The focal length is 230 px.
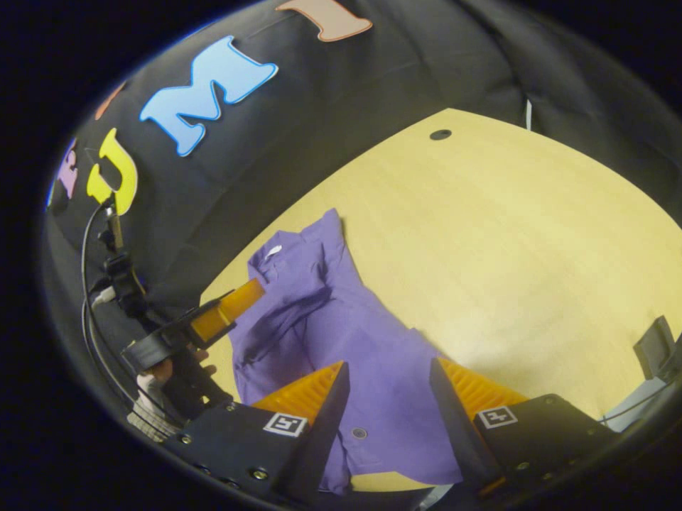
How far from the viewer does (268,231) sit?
2.236ft

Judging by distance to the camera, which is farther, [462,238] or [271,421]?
[462,238]

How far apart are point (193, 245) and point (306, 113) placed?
597 millimetres

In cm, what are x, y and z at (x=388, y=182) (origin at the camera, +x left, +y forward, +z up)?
(-9.3, 43.7, 16.9)

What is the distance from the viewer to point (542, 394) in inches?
4.34

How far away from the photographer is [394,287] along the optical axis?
296 mm

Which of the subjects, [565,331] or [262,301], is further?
[262,301]

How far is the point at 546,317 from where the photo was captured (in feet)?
0.496

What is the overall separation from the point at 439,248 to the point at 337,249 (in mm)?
173

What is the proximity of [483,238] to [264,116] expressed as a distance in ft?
1.854

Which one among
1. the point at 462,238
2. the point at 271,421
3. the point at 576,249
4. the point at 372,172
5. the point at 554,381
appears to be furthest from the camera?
the point at 372,172

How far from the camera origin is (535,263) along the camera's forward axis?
186 millimetres

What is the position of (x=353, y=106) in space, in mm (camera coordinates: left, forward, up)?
(-10, 471, 436)

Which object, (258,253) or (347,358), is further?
(258,253)

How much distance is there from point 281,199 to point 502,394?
68.8 cm

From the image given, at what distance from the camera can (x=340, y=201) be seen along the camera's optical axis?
50.8cm

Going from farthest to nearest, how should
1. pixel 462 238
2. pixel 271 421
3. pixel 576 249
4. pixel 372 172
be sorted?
1. pixel 372 172
2. pixel 462 238
3. pixel 576 249
4. pixel 271 421

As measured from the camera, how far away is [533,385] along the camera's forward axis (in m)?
0.123

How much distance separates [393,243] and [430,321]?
14.9 centimetres

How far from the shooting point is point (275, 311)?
351 millimetres

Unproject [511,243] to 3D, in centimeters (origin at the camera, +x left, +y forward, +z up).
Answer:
(-20.1, 21.8, 1.8)

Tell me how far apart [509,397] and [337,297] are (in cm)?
27.6

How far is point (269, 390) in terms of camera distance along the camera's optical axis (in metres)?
0.308
